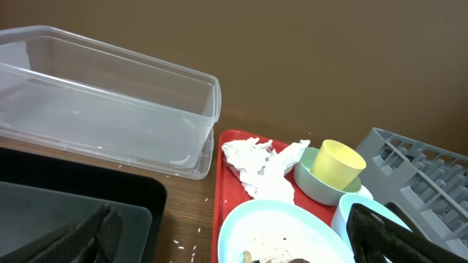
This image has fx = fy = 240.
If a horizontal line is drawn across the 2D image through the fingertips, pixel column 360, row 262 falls below it.
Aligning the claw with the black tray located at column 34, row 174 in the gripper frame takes 21.9 cm left and 8.3 cm down.
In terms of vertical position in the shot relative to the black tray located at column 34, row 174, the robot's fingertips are further down.
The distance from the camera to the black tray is 25.8 cm.
